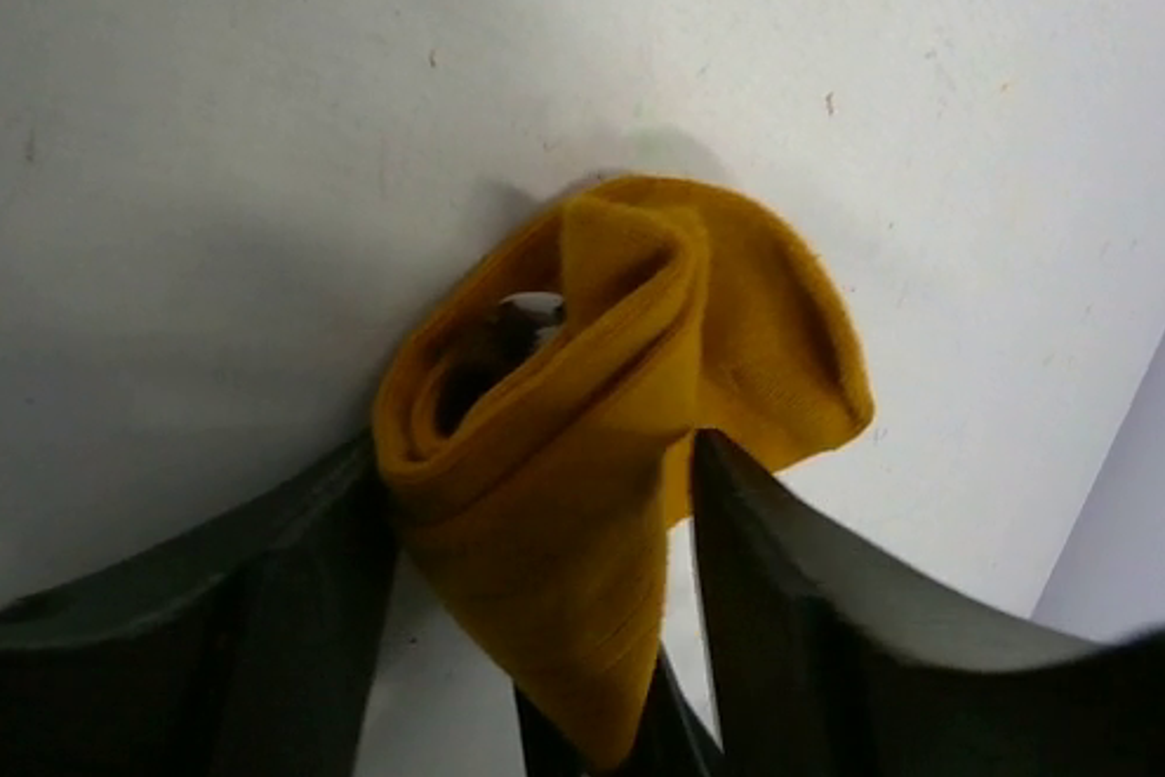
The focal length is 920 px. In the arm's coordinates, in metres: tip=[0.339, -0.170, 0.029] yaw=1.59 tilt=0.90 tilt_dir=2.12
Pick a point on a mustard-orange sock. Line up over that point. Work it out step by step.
Mustard-orange sock: pixel (606, 377)
Going straight down, the gripper lands at: (541, 445)
Gap right in the picture ≈ -0.003 m
Gap up in the picture ≈ 0.020 m
Picture right, in the arm's axes = (cos(yaw), sin(yaw)) = (cos(1.59), sin(1.59)) = (-0.019, 1.000)
Picture up, in the arm's axes = (-sin(yaw), cos(yaw)) = (-1.000, -0.019)
Move = gap right × picture right + gap up × picture up = -0.003 × (-0.019, 1.000) + 0.020 × (-1.000, -0.019) = (-0.020, -0.003) m
Goal = tip + move = (0.339, -0.170) + (-0.020, -0.003) = (0.319, -0.173) m
Length of the move = √((-0.020)² + (-0.003)²) = 0.02022 m
Lined up to begin with (within 0.02 m)? 0.02022 ≥ 0.02, so no
